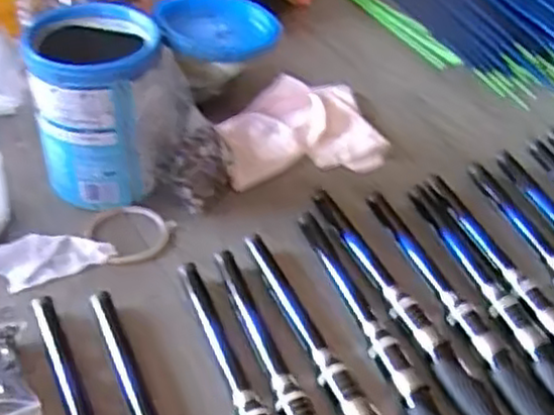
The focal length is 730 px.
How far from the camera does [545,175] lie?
2.765 ft

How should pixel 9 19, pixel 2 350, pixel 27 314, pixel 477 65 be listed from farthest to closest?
pixel 477 65 > pixel 9 19 > pixel 27 314 > pixel 2 350

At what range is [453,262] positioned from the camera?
2.352 ft

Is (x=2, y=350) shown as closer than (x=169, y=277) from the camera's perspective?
Yes

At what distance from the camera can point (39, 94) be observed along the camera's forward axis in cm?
68.5

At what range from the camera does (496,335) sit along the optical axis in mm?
647

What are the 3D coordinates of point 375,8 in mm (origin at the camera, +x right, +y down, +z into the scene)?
(148, -297, 1090)

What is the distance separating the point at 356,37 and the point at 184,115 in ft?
1.329

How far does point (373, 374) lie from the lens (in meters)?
0.626

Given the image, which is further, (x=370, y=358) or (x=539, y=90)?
(x=539, y=90)

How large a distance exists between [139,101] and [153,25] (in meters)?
0.088

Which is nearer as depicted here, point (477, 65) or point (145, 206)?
point (145, 206)

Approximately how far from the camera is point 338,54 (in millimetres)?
1086

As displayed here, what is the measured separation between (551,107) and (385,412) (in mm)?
536

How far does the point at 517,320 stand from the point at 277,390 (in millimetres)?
233

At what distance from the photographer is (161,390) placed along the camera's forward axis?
0.625 metres

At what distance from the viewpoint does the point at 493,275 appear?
0.710 meters

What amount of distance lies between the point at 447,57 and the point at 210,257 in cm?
53.3

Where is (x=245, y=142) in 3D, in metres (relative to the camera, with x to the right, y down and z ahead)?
(-0.037, -0.075, 0.853)

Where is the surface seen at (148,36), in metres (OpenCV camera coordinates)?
(-0.129, -0.171, 0.738)

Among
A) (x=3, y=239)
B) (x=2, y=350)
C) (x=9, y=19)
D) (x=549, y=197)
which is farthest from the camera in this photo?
(x=9, y=19)

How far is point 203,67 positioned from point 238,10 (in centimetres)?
17.6

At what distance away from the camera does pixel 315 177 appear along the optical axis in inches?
32.62
